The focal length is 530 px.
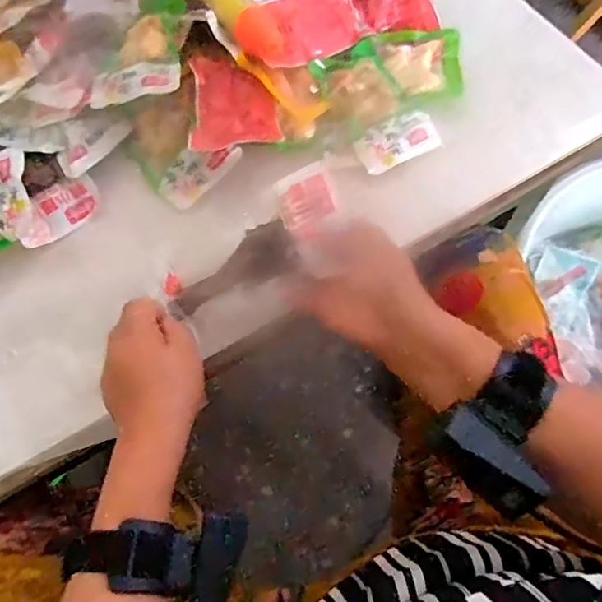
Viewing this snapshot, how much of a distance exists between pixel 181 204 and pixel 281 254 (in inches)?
5.34

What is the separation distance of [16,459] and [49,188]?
0.228 m

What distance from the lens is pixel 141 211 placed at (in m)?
0.488

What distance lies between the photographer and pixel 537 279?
0.848m

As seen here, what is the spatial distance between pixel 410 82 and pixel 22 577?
0.517m

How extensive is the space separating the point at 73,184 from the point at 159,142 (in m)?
0.087

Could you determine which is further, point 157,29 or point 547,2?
point 547,2

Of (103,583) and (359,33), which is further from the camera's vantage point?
(359,33)

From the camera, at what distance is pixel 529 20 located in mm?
561

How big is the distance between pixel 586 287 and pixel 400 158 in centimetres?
51.9

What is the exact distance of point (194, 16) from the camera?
0.500 metres

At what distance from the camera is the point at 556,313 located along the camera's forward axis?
0.829m

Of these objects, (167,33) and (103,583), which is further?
(167,33)

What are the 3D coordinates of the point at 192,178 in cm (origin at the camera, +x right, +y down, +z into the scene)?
(-9.6, -10.9, 47.6)

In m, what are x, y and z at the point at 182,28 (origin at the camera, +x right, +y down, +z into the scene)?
(-0.110, -0.253, 0.497)

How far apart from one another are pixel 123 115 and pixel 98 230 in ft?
0.364

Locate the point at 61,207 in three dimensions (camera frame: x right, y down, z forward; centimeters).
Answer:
(-21.1, -8.2, 47.1)

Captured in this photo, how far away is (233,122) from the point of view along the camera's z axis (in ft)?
1.524

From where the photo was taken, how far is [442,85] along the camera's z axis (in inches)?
19.64

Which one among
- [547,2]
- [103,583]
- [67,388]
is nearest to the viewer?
[103,583]

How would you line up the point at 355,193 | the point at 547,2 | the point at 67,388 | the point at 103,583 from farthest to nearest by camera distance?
the point at 547,2, the point at 355,193, the point at 67,388, the point at 103,583

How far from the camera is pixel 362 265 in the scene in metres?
0.363

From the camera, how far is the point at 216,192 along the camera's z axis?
48.8cm
